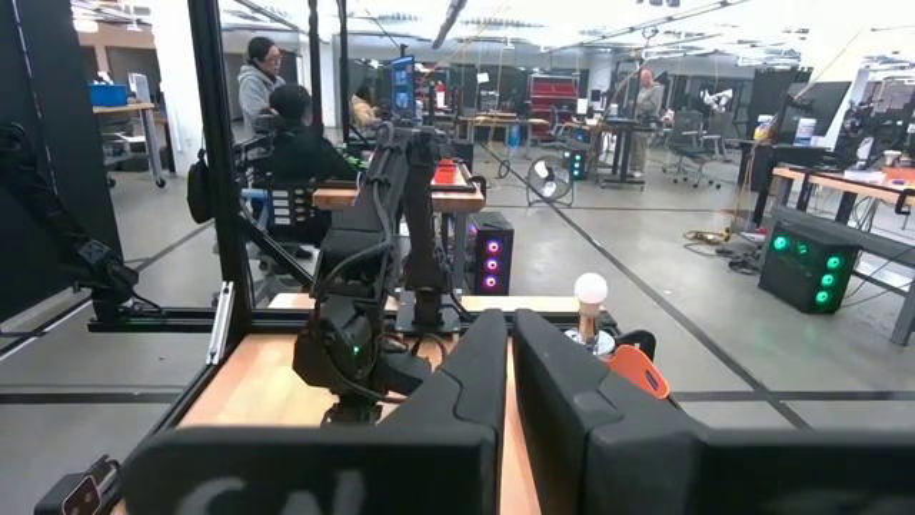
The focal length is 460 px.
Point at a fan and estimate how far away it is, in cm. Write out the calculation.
Pixel: (548, 173)
Edges: (526, 180), (571, 180)
Span in the image = 571 - 526 = 45 px
True span ≈ 55.8 cm
Depth = focal length * true span / span in the image = 460 * 55.8 / 45 = 570.4 cm
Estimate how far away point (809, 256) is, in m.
3.151
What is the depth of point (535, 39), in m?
4.862
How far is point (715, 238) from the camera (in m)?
4.573
